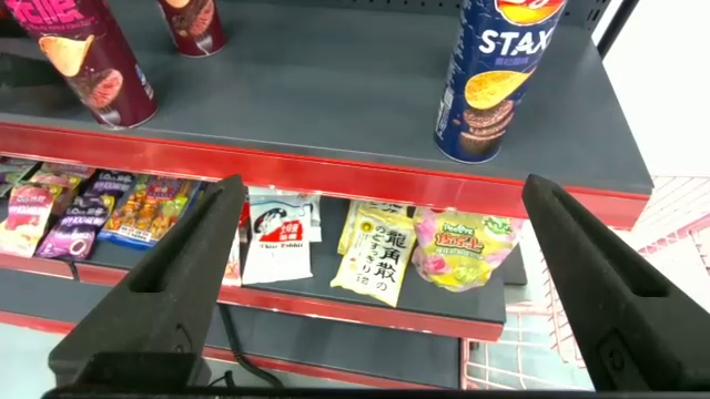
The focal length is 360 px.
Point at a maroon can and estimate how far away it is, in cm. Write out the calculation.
Pixel: (72, 26)
Opposite edges: (60, 72), (118, 26)
Size in pixels = √((118 − 60)² + (72 − 26)²) = 74 px
Actual size ≈ 6.5 cm
Depth = focal length × actual size / size in pixels = 360 × 6.5 / 74 = 31.6 cm
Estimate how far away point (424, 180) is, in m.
0.34
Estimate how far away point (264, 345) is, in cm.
104.1
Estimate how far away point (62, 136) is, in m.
0.39
